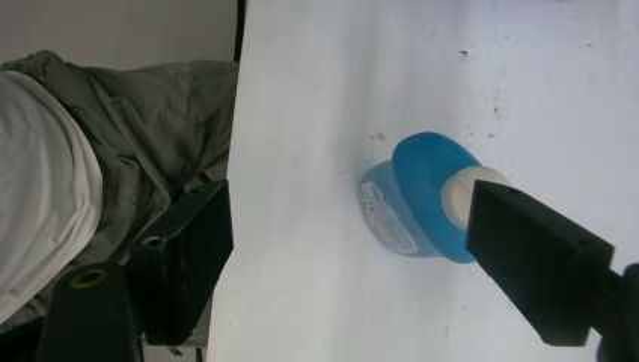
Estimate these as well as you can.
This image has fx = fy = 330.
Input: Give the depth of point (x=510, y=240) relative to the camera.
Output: 3.3 inches.
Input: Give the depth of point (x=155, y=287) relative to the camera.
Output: 2.6 inches.
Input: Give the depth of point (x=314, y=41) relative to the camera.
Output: 14.8 inches.
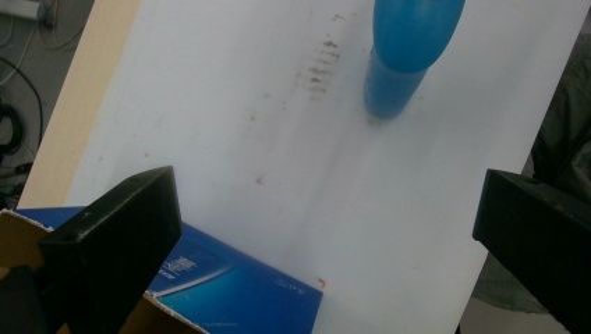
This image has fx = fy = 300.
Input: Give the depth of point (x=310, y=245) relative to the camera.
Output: 13.6 inches.
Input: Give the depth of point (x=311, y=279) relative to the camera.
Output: 13.5 inches.
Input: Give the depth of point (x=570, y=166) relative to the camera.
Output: 16.3 inches.
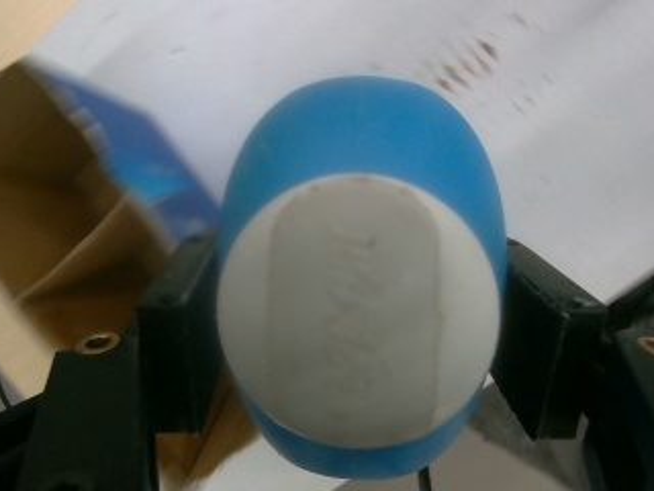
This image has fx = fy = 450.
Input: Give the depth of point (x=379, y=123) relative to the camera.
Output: 2.9 inches.
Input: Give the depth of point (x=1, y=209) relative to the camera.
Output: 11.5 inches.
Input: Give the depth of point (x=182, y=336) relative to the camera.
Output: 2.9 inches.
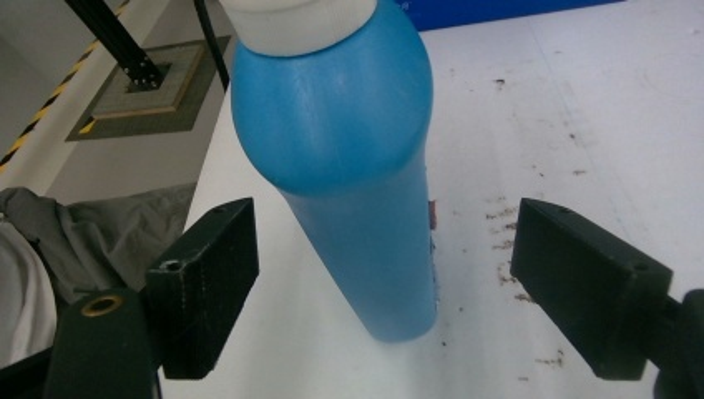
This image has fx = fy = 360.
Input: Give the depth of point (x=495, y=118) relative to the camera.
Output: 10.9 inches.
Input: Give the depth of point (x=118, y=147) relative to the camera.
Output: 49.1 inches.
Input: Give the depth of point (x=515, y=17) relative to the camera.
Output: 13.3 inches.
